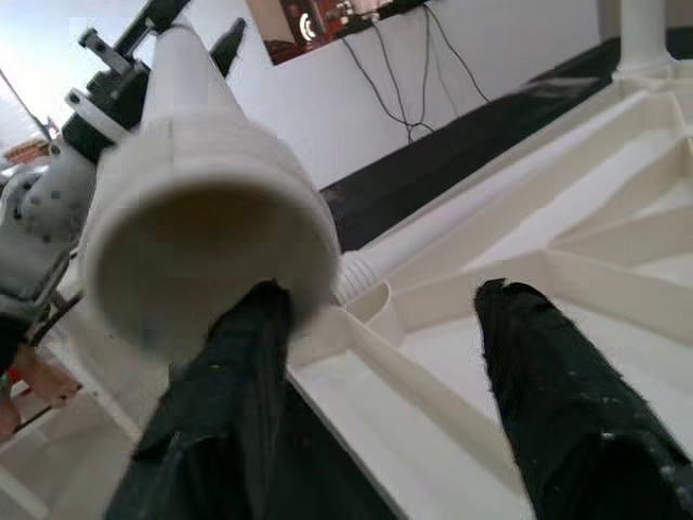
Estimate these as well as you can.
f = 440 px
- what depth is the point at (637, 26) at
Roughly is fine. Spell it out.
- seventeen inches
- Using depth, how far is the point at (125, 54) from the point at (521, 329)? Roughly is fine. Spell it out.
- twelve inches
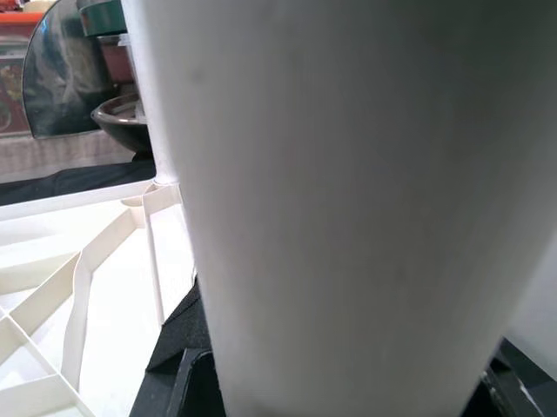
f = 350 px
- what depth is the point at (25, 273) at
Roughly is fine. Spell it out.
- eleven inches
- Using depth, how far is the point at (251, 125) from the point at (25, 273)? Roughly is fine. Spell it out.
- twelve inches
